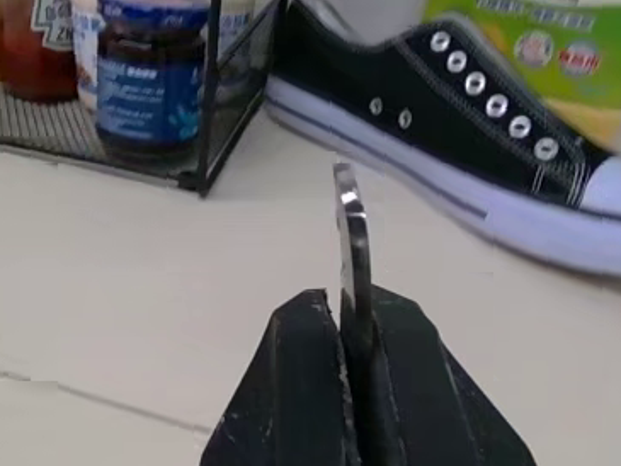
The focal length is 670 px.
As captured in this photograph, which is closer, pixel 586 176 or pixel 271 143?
pixel 586 176

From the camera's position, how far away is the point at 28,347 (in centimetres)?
23.7

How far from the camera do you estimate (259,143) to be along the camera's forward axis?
416 mm

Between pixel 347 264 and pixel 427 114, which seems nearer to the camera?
pixel 347 264

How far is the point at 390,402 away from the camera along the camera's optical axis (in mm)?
70

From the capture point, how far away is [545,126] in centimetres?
35.0

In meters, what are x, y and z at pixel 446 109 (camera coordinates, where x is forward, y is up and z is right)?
(0.367, 0.066, 0.073)

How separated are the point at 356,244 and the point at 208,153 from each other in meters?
0.27

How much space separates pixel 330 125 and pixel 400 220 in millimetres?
87

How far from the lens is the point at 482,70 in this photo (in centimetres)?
36.8

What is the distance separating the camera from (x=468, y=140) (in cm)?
36.0

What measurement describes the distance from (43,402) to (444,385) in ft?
0.60

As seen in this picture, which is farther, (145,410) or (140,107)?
(140,107)

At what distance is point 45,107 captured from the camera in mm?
411

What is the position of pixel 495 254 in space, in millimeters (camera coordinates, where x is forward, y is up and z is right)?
(349, -11, 95)

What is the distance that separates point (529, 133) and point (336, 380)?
0.994 feet

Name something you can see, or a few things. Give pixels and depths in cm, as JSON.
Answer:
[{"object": "spoon", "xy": [351, 237], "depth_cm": 7.7}]

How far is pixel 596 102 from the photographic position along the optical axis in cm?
43.6
